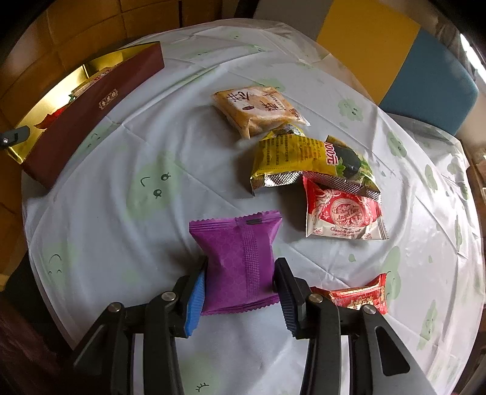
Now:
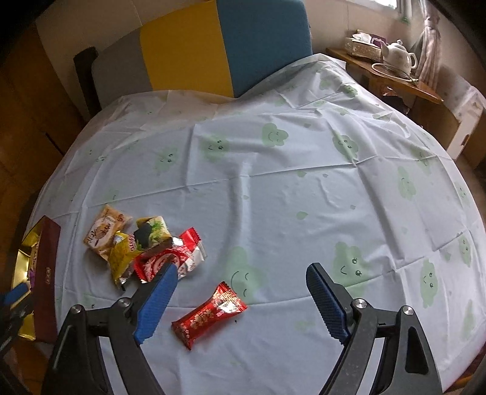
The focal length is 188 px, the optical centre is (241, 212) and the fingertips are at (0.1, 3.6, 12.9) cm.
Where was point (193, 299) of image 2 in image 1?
[347, 271]
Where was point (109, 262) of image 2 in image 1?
[261, 144]
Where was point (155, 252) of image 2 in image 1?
[346, 189]
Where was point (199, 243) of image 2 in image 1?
[380, 218]
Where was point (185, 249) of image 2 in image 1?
[370, 213]
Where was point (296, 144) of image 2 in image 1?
[440, 201]
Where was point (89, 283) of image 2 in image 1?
[180, 144]
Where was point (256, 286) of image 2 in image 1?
[394, 295]
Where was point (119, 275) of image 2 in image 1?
[268, 172]
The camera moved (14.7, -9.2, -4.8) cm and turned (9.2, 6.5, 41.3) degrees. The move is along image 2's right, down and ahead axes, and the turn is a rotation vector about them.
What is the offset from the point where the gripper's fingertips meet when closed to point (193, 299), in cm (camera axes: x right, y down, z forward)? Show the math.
Same point in image 1: (347, 271)
Lens distortion: too large to triangulate
Depth ≈ 18.8 cm
Right of the camera ≈ -5.4 cm
Down from the camera ≈ 9.7 cm
From the fingertips = (right, down, depth) − fingertips = (-5.4, 9.7, 18.8) − (0.1, 3.6, 12.9) = (-5.5, 6.1, 5.9) cm
Between the fingers? no
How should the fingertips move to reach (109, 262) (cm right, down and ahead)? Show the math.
Same point in image 1: (261, 144)
Lens distortion: too large to triangulate
Depth ≈ 19.9 cm
Right of the camera ≈ -17.7 cm
Down from the camera ≈ 6.7 cm
From the fingertips = (right, down, depth) − fingertips = (-17.7, 6.7, 19.9) − (0.1, 3.6, 12.9) = (-17.8, 3.1, 7.0) cm
Between the fingers? no
